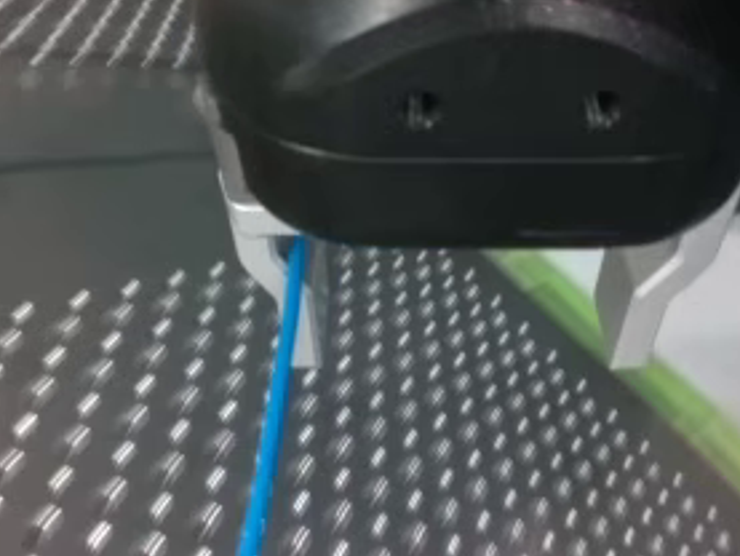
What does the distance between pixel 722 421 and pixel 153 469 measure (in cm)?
32.1

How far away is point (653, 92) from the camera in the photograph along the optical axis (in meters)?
0.07

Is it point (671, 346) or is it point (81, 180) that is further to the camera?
point (671, 346)

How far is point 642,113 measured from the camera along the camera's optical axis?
7.7cm

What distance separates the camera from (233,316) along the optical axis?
0.31 m

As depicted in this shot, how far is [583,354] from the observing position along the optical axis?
1.355ft

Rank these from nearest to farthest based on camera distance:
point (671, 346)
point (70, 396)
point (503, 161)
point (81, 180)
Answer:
point (503, 161) < point (70, 396) < point (81, 180) < point (671, 346)

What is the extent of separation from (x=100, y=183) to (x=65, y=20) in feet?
0.43

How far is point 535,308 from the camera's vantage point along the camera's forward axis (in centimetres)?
42.6

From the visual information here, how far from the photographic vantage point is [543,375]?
38.0cm

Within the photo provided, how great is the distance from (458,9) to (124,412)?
21.2 cm

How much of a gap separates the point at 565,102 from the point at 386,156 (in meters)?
0.02

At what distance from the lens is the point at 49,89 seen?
14.48 inches

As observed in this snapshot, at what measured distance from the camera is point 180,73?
43.4 centimetres

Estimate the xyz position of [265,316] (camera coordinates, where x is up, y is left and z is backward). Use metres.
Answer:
(-0.015, 0.041, -0.319)

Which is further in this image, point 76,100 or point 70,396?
point 76,100

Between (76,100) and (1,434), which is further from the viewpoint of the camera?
(76,100)

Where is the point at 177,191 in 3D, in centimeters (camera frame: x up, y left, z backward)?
(3.7, 8.3, -35.6)

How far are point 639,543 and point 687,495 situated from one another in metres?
0.06

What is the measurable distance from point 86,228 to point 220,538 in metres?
0.14

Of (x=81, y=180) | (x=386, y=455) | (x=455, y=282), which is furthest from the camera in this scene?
(x=455, y=282)

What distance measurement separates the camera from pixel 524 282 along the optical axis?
44.1 cm

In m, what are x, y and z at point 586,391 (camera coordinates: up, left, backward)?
(-0.055, -0.105, -0.388)
